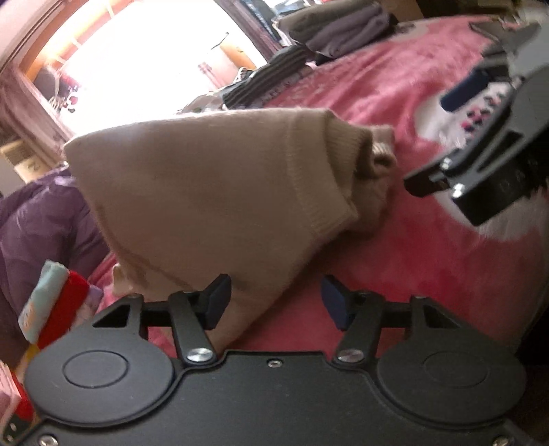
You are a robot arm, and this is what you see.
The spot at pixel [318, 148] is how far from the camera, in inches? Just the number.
5.9

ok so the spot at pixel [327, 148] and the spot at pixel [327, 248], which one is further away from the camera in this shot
spot at pixel [327, 248]

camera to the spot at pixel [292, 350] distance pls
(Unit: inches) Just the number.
5.9

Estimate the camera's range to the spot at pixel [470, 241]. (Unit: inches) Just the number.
4.8

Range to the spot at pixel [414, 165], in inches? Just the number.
7.2

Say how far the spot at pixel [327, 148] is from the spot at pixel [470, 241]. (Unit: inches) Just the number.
4.2

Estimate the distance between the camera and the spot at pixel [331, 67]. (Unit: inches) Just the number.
16.8

